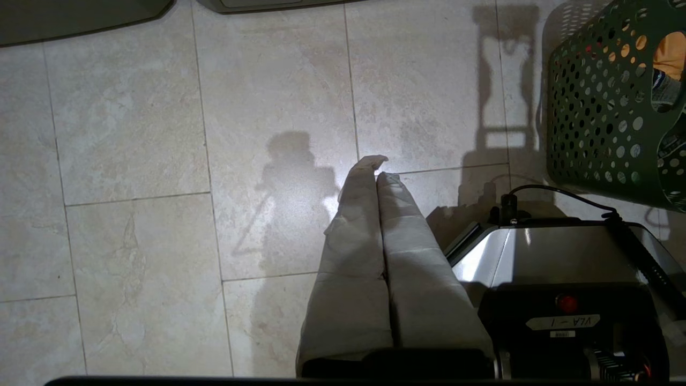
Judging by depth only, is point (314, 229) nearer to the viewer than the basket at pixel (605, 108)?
no

